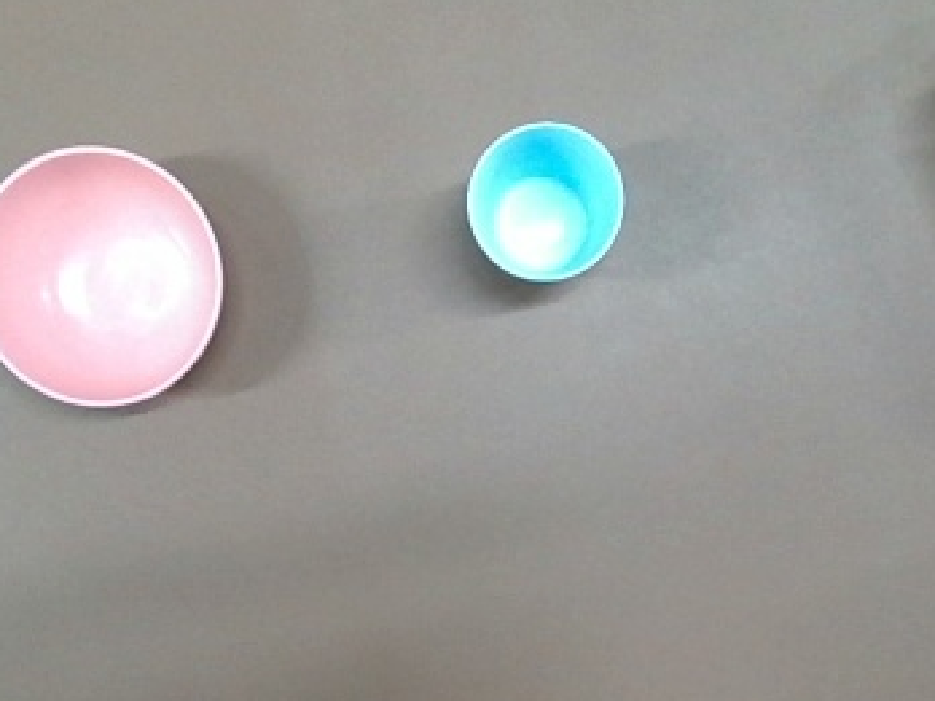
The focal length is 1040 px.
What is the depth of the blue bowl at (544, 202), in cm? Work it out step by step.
Physical span ≈ 8.0 cm
Edge pixels: (468, 202), (621, 202)
Span in the image = 621 − 468 = 153 px
Distance = focal length × physical span ÷ span in the image = 1040 × 8.0 ÷ 153 = 54.4 cm
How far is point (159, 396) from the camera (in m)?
0.599
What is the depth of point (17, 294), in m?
0.562
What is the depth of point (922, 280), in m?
0.585
